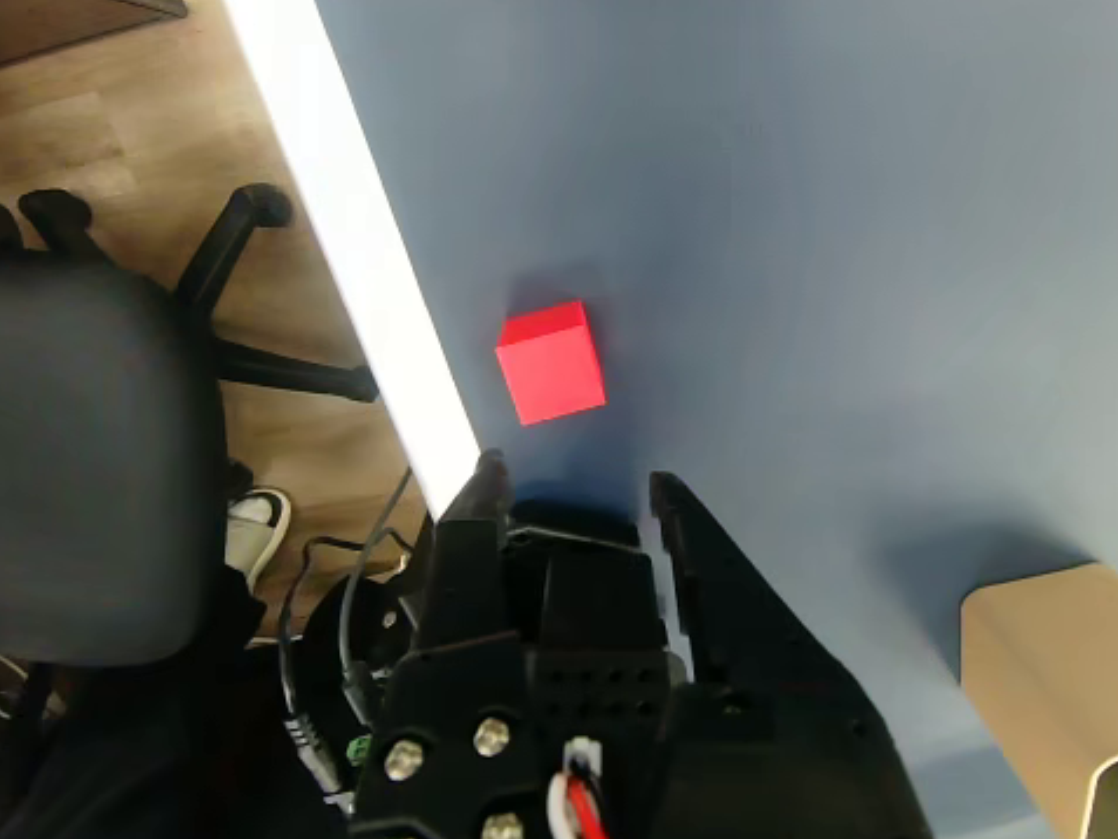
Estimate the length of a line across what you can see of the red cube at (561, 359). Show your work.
Real size: about 3.0 cm
Endpoints: (504, 375), (596, 351)
Apparent size = sqrt((596 - 504)^2 + (375 - 351)^2) = 95 px
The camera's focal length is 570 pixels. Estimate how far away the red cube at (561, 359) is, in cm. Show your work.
Distance = focal length * real size / apparent size = 570 * 3.0 / 95 = 18.0 cm
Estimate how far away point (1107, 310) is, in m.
0.217
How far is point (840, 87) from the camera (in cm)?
18.5
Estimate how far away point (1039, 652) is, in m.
0.226
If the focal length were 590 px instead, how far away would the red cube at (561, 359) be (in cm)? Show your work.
Distance = focal length * real size / apparent size = 590 * 3.0 / 95 = 18.6 cm
